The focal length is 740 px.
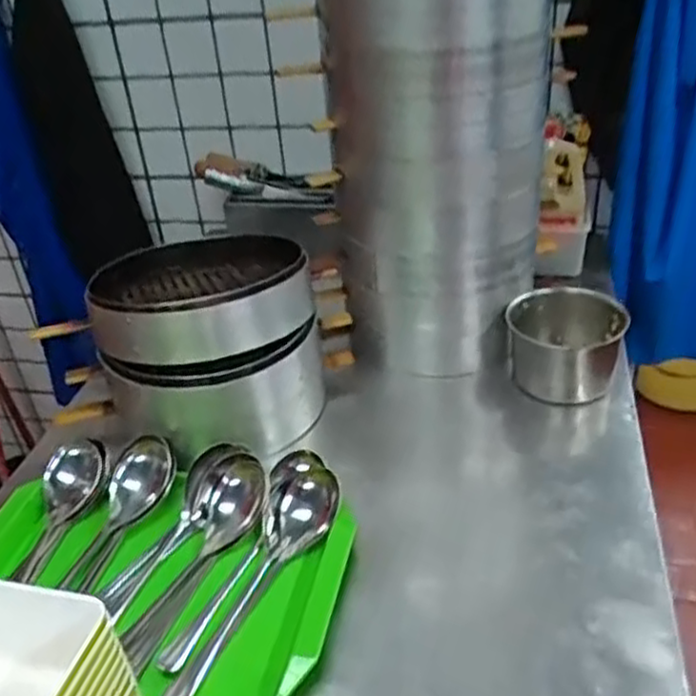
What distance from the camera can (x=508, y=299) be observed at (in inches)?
39.10

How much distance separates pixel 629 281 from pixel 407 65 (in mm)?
675

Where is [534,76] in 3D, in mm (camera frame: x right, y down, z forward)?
(221, -322, 877)

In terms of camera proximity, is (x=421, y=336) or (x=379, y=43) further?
(x=421, y=336)

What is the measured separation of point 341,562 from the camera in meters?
0.769

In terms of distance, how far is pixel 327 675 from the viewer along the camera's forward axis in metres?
0.683

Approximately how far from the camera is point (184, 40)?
1257 mm

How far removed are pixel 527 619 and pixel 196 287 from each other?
57.6 cm

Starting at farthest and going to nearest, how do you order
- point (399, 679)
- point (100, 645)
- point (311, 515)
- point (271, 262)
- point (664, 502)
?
point (664, 502) → point (271, 262) → point (311, 515) → point (399, 679) → point (100, 645)

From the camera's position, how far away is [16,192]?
1410 millimetres

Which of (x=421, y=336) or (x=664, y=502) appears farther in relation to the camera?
(x=664, y=502)

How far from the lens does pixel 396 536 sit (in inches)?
31.75

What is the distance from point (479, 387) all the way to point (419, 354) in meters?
0.095

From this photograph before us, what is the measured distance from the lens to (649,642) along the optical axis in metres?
0.697

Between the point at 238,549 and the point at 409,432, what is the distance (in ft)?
1.001

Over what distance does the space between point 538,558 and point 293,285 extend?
1.336 feet

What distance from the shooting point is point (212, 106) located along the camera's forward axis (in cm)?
130.9

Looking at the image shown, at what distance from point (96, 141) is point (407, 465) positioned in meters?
0.852

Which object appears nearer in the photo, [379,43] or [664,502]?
[379,43]

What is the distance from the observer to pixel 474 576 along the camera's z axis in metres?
0.766

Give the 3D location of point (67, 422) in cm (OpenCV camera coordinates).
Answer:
(-37.7, 10.1, 99.4)

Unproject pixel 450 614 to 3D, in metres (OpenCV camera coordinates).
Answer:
(0.102, 0.265, 0.735)

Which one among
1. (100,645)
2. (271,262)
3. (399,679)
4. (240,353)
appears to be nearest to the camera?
(100,645)
